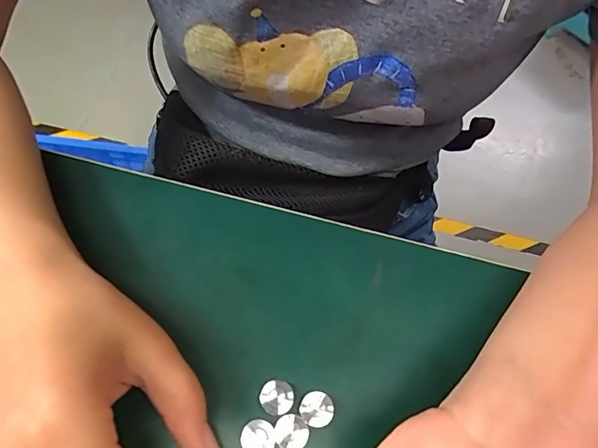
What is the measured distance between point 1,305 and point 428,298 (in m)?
0.19

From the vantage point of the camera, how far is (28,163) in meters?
0.23

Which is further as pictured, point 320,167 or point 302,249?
point 320,167

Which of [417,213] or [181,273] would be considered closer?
[181,273]

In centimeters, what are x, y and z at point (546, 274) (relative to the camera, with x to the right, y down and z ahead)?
(12.1, 2.5, 22.2)

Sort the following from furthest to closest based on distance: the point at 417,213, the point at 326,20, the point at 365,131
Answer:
the point at 417,213 > the point at 365,131 > the point at 326,20

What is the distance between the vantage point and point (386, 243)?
25.2cm

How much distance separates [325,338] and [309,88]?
0.14 meters

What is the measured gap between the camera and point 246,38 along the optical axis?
0.802 ft

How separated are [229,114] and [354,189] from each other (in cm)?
11.6

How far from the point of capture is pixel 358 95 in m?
0.27

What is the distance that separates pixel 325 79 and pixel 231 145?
4.83 inches

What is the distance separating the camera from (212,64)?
0.890 feet

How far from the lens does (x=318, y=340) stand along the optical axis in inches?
9.11

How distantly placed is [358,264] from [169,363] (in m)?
0.11

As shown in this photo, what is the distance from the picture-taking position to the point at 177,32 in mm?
265

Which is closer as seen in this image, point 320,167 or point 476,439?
point 476,439

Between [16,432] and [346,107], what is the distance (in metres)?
0.23

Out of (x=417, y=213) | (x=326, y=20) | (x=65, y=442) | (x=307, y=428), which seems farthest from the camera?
(x=417, y=213)

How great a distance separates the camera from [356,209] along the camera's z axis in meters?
0.37

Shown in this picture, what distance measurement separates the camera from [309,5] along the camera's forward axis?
9.09 inches

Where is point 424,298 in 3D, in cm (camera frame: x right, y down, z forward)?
(6.5, 3.9, 23.5)

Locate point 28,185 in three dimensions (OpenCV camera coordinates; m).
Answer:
(-0.128, -0.018, 0.215)
